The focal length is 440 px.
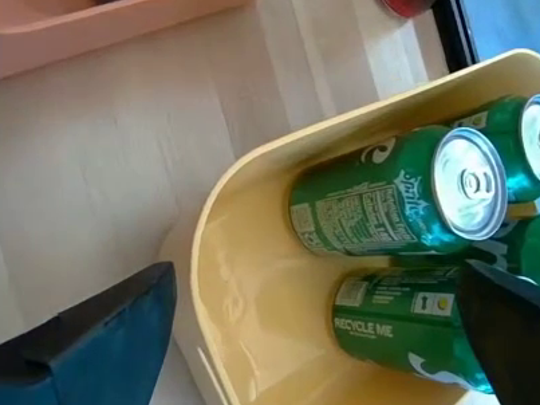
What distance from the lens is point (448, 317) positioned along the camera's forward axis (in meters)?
0.212

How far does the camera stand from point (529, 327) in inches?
3.18

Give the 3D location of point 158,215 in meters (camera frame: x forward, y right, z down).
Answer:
(0.257, -0.065, 0.008)

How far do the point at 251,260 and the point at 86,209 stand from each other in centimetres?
10.2

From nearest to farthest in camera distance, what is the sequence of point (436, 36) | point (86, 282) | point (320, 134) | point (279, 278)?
point (320, 134) → point (86, 282) → point (279, 278) → point (436, 36)

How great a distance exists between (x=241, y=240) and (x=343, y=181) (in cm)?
7.9

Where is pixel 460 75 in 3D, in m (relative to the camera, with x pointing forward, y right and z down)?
(0.220, 0.097, -0.064)

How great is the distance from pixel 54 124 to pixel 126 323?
0.628 feet

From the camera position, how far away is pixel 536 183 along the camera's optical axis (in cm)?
23.8

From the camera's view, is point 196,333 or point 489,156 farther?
point 489,156

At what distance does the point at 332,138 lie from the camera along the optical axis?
221 mm

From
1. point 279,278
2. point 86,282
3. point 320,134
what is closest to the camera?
point 320,134

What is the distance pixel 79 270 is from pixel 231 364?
0.104 meters

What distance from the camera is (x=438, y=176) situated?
0.196 meters

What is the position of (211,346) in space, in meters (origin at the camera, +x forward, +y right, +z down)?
(0.138, -0.019, 0.046)

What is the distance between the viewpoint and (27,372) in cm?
5.7

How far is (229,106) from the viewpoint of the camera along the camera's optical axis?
0.948 feet

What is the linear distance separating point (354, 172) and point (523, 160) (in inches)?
3.68

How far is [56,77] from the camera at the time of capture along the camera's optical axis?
0.241m

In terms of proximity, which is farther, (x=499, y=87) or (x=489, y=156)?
(x=499, y=87)

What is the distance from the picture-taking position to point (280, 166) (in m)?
0.250

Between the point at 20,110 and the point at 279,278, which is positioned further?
the point at 279,278

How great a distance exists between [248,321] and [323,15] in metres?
0.236
